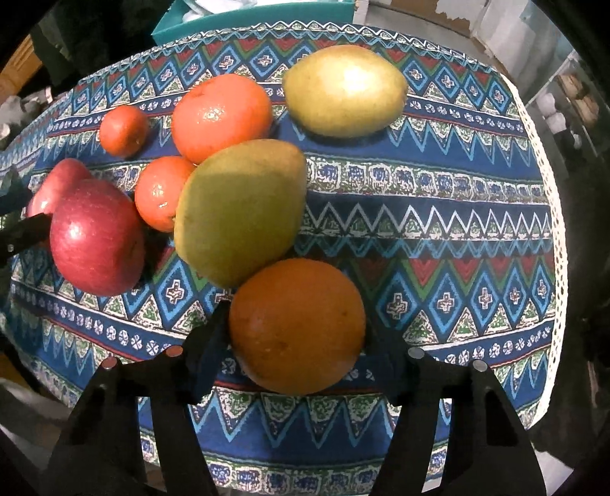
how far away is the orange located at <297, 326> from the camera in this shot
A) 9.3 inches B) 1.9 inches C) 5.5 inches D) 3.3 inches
D)
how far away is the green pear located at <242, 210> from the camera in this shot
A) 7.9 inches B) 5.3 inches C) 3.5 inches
C)
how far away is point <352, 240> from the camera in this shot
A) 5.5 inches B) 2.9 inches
A)
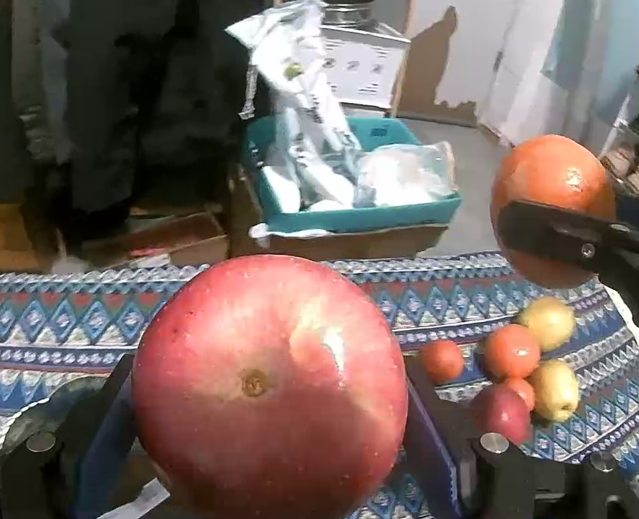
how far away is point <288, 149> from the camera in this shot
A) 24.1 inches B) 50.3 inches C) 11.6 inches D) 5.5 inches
A)
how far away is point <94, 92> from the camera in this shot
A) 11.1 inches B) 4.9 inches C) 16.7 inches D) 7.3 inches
C)
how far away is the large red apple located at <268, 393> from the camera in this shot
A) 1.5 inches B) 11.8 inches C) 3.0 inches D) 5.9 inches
C)
